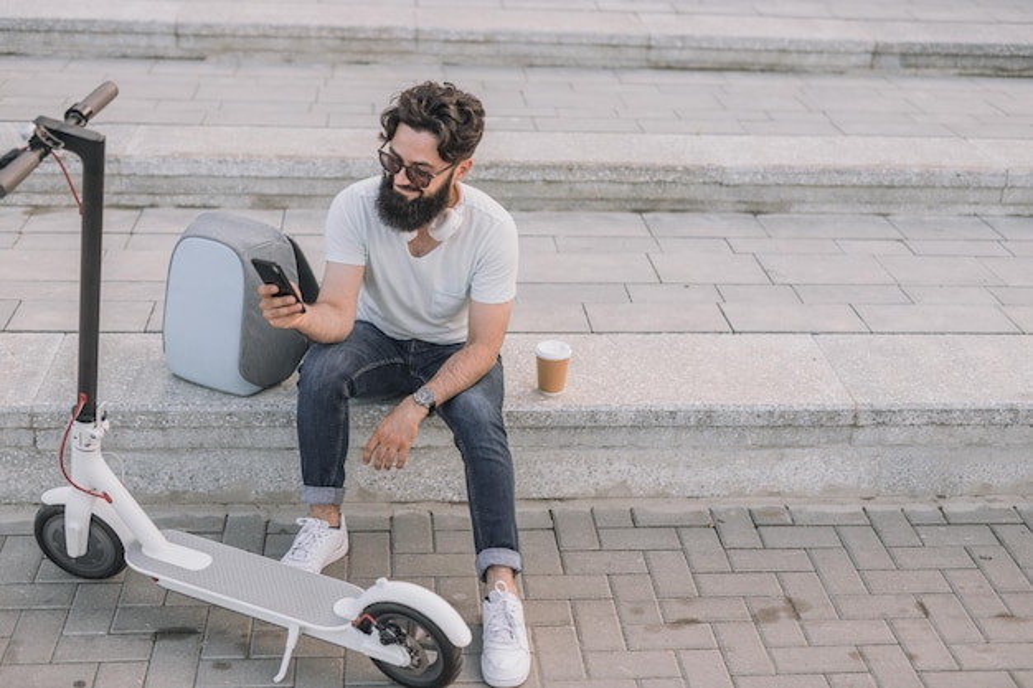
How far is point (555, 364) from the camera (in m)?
3.71
